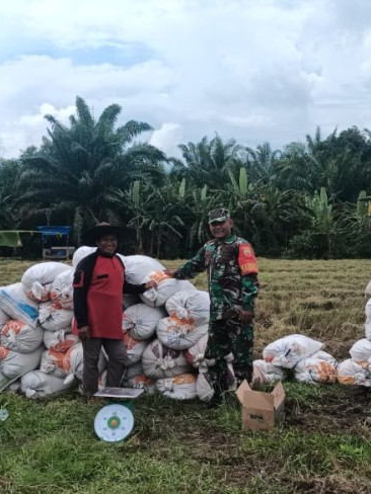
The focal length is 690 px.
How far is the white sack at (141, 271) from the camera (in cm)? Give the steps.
Edges: (124, 269), (165, 269)
Real size ≈ 34.7 cm
Size in the image = 165 − 124 = 41 px
Distance = focal length × real size ÷ size in the image = 690 × 34.7 ÷ 41 = 584.0 cm
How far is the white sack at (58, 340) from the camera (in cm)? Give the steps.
Edges: (42, 340), (78, 340)
Real size ≈ 30.1 cm
Size in the image = 78 − 42 = 36 px
Distance = focal length × real size ÷ size in the image = 690 × 30.1 ÷ 36 = 576.9 cm
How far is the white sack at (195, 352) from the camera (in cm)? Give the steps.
Edges: (208, 336), (185, 359)
Real size ≈ 26.7 cm
Size in the image = √((208 − 185)² + (359 − 336)²) = 33 px
Distance = focal length × real size ÷ size in the image = 690 × 26.7 ÷ 33 = 558.3 cm
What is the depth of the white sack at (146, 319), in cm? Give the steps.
Edges: (123, 316), (165, 316)
Real size ≈ 34.8 cm
Size in the image = 165 − 123 = 42 px
Distance = focal length × real size ÷ size in the image = 690 × 34.8 ÷ 42 = 571.7 cm
